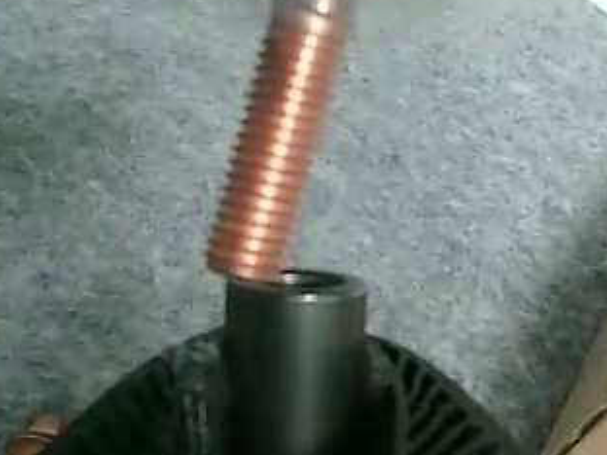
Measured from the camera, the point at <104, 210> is 26 cm away.
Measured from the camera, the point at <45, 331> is 23 cm away.
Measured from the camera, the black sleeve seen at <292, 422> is 10 cm away.
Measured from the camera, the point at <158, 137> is 29 cm away.
